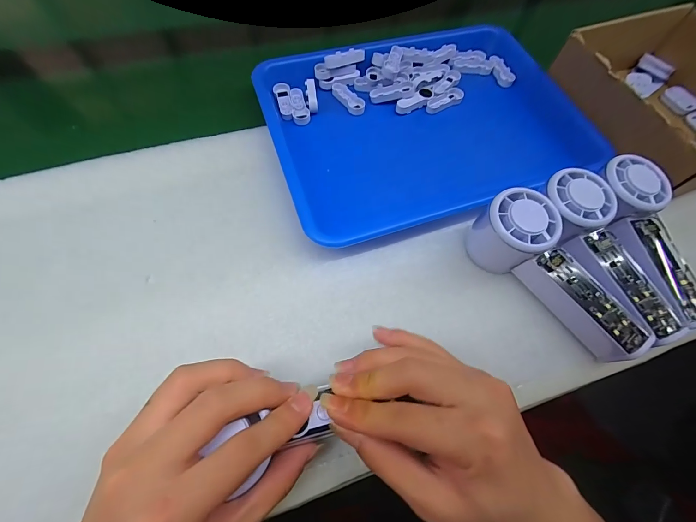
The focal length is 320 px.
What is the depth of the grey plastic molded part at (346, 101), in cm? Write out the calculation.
Opposite edges: (332, 86), (363, 112)
Physical size ≈ 4.8 cm
Size in the image = √((363 - 332)² + (112 - 86)²) = 40 px
Distance from the camera = focal length · physical size / size in the image = 320 · 4.8 / 40 = 38.4 cm
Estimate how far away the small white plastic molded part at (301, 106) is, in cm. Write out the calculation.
Opposite edges: (297, 88), (302, 125)
Physical size ≈ 4.3 cm
Size in the image = √((302 - 297)² + (125 - 88)²) = 37 px
Distance from the camera = focal length · physical size / size in the image = 320 · 4.3 / 37 = 37.2 cm
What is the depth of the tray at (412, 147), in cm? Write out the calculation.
Opposite edges: (293, 206), (591, 122)
Physical size ≈ 34.4 cm
Size in the image = √((591 - 293)² + (206 - 122)²) = 310 px
Distance from the camera = focal length · physical size / size in the image = 320 · 34.4 / 310 = 35.5 cm
